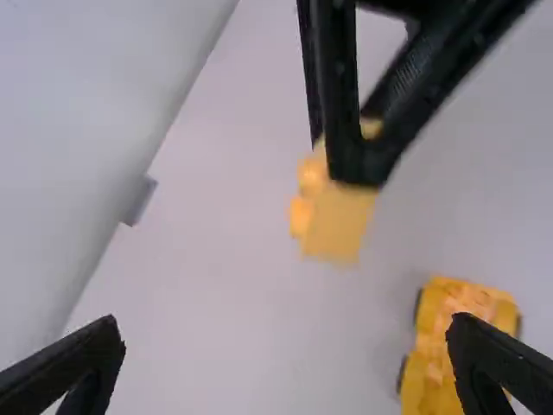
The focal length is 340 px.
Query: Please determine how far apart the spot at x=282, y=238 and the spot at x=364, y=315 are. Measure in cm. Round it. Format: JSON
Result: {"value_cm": 10}
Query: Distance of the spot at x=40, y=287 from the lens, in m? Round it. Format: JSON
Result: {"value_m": 0.40}
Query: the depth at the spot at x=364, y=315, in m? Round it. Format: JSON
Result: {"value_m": 0.27}
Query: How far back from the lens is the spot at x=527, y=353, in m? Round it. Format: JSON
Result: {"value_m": 0.07}
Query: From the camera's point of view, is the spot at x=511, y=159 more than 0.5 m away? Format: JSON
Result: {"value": false}
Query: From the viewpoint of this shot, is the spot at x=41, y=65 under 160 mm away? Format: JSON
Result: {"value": false}
